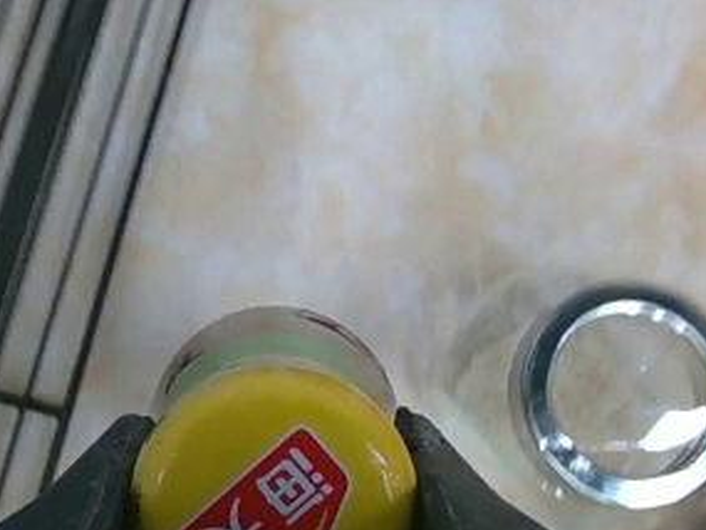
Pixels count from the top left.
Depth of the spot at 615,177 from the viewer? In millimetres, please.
425 mm.

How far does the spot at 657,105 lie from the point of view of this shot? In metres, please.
Its depth is about 0.435 m.

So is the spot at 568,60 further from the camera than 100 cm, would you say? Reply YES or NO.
NO

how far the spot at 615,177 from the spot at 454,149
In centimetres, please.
approx 7.0 cm

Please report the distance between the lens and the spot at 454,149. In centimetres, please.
The camera is 42.0 cm from the spot at 454,149.

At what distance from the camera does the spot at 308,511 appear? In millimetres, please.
106 mm.

